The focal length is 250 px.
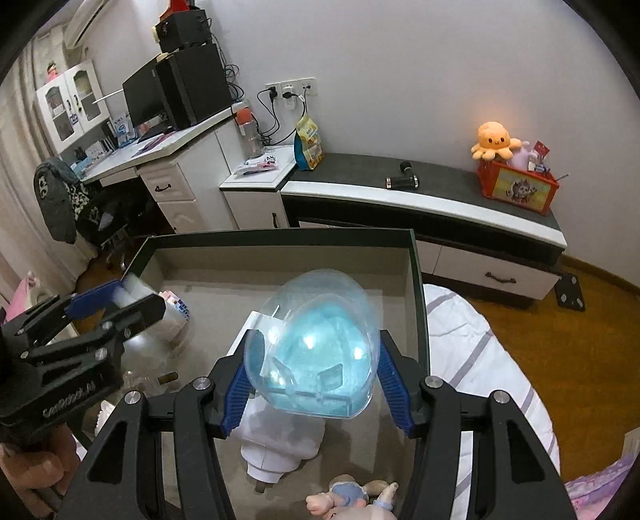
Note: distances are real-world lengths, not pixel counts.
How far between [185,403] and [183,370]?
0.158 meters

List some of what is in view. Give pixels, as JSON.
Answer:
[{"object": "clear blue egg case", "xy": [316, 348]}]

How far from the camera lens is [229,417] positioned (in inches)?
2.55

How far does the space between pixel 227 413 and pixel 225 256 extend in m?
0.190

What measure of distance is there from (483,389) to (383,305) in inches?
4.46

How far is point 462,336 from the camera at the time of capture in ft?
0.573

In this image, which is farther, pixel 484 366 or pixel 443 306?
pixel 443 306

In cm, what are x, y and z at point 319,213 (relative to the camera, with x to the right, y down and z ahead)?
(1.4, -23.9, 94.9)

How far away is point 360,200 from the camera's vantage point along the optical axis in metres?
0.828

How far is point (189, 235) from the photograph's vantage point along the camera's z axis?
227mm

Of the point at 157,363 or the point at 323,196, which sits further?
the point at 323,196

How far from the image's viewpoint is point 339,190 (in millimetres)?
870

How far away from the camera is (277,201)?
0.961 meters

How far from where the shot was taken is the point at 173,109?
0.749 m

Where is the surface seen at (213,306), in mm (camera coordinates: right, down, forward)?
(-102, 32, 231)

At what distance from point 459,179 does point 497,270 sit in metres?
0.399

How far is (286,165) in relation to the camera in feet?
3.231

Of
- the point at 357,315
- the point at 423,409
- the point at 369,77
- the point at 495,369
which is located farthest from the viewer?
the point at 369,77
